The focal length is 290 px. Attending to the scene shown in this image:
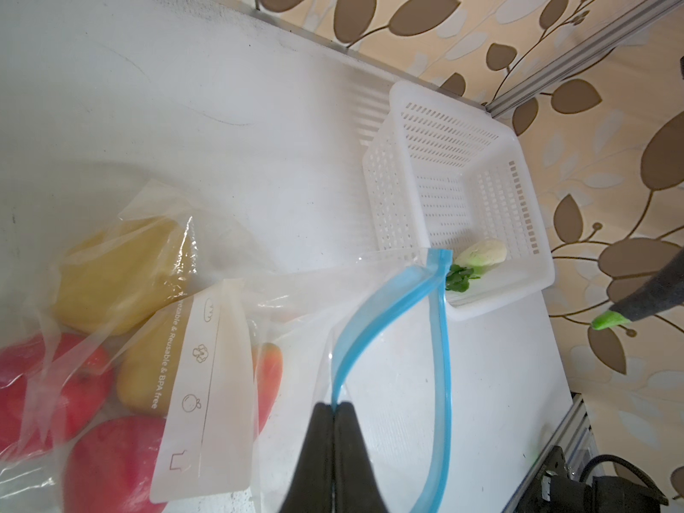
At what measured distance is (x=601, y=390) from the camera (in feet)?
2.295

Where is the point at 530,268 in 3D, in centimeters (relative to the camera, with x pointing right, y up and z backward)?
(33.2, -2.0, -51.3)

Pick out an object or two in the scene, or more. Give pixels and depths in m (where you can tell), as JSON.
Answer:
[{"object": "red-yellow fruit", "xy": [269, 377]}, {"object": "white radish", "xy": [482, 253], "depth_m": 0.471}, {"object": "blue zipper", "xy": [387, 306]}]

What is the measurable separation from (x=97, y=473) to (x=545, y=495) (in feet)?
2.132

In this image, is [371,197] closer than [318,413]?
No

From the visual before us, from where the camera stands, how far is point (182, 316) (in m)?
0.205

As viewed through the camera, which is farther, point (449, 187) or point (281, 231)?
point (449, 187)

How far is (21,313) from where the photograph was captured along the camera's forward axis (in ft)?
0.608

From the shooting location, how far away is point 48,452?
174 millimetres

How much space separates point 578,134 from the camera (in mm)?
690

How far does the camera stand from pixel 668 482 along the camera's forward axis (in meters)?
0.629

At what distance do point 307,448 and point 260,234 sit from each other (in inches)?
9.82

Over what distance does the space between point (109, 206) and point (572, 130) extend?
35.73 inches

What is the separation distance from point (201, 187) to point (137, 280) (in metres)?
0.104

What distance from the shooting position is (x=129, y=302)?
0.205 metres

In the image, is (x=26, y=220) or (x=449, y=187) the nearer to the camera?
(x=26, y=220)

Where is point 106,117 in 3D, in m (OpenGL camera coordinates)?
(-0.202, 0.111, -0.239)

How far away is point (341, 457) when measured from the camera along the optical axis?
2.80 inches
